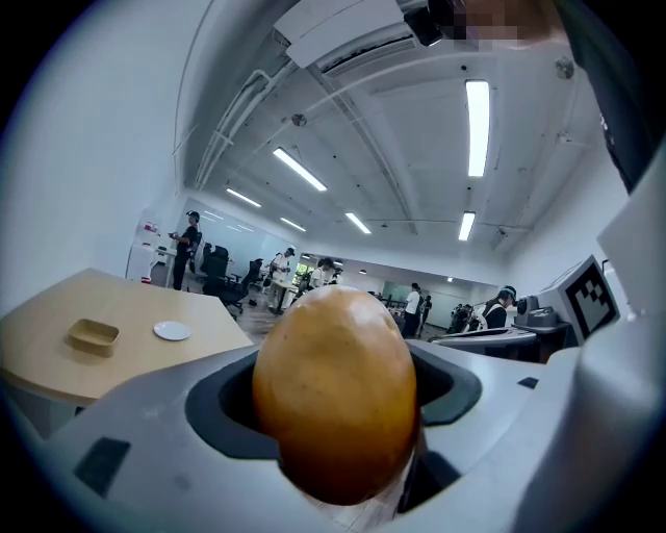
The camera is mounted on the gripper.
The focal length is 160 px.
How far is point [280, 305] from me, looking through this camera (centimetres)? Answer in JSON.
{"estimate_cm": 356.0}

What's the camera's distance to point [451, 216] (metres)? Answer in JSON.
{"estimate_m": 3.208}

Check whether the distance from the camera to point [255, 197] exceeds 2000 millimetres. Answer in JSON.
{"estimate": true}

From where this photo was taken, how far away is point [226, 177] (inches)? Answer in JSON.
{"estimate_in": 158.1}

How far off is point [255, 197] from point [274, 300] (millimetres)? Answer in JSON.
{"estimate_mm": 3598}

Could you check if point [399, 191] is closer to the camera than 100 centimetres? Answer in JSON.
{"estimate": false}

